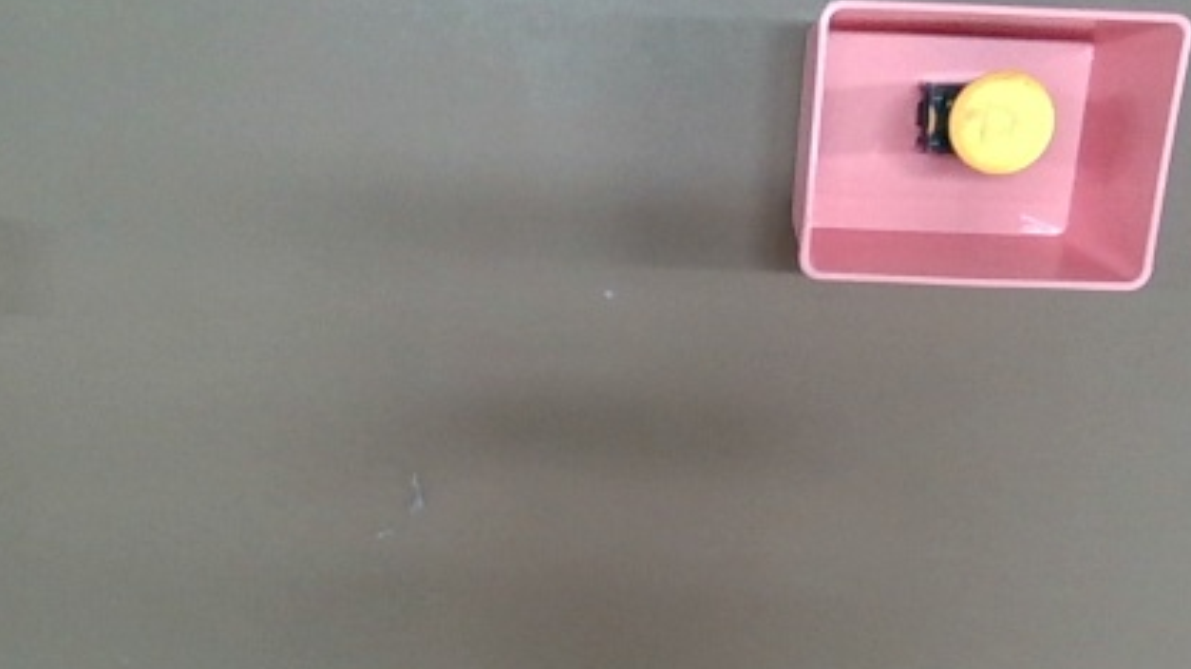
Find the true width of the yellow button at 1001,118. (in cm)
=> ~3.9 cm
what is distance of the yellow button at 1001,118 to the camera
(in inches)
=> ~16.3 in
